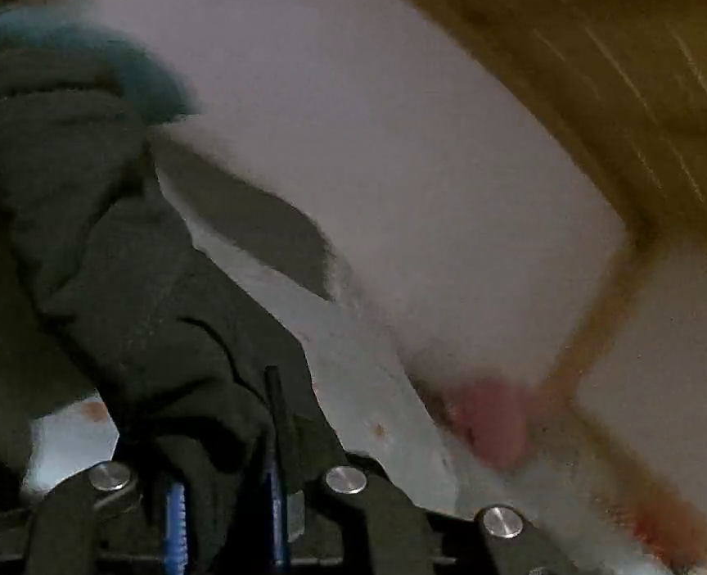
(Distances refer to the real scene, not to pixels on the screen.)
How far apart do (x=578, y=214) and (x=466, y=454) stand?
83.4 cm

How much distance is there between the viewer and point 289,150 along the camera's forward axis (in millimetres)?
1157

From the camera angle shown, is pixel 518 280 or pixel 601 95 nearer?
pixel 601 95

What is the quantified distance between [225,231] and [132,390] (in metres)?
0.708

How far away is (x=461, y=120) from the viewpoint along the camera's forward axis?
1248 mm

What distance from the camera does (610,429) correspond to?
137.6cm

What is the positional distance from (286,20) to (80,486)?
1179 millimetres

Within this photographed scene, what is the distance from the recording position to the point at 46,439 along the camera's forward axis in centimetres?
26.5

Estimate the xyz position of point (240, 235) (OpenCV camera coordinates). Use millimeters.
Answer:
(-189, -87, 817)

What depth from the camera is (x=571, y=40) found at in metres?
0.931

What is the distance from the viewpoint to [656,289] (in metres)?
1.433

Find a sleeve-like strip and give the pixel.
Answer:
(108, 245)

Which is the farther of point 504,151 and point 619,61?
point 504,151

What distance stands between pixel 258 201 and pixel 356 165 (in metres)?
0.308

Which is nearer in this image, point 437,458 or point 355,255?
point 437,458

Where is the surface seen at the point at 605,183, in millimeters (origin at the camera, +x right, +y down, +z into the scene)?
(819, -306, 1416)

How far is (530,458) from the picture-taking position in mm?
1156

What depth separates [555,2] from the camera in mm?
843
